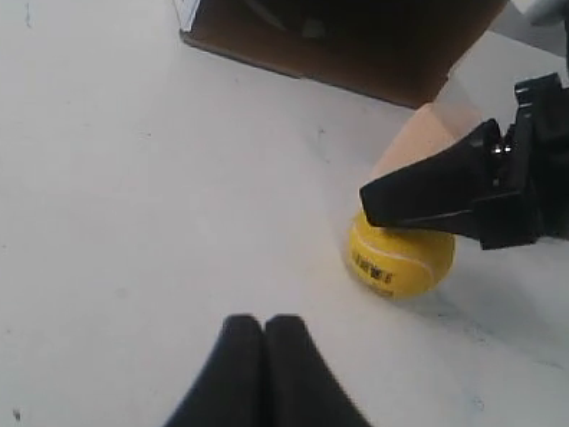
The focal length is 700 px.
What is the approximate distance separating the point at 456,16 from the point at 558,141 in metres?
0.269

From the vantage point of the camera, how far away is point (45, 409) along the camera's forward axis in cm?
25.4

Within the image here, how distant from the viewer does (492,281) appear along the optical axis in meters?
0.469

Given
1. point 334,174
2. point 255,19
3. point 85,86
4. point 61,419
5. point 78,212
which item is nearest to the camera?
point 61,419

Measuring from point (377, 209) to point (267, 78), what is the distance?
198 mm

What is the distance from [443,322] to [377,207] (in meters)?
0.085

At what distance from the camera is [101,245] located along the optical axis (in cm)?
32.2

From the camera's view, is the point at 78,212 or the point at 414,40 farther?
the point at 414,40

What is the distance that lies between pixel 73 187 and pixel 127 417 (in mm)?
122

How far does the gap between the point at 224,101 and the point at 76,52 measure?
101mm

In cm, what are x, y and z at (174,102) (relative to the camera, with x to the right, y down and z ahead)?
(-6.9, -7.0, 44.0)

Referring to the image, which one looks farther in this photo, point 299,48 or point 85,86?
point 299,48

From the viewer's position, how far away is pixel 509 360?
16.22 inches

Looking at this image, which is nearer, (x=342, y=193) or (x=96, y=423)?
(x=96, y=423)

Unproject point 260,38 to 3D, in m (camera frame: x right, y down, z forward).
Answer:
(-0.019, -0.138, 0.549)

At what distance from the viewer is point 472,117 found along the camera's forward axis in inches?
19.60

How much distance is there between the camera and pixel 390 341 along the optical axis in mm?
372

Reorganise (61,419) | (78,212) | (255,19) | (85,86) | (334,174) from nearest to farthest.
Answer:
(61,419) < (78,212) < (85,86) < (334,174) < (255,19)

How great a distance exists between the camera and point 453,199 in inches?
13.19

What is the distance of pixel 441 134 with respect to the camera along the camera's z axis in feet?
1.506

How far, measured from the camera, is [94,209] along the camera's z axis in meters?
0.336

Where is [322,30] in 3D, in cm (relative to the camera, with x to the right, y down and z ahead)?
(3.0, -14.4, 55.2)

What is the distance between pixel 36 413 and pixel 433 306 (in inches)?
9.33
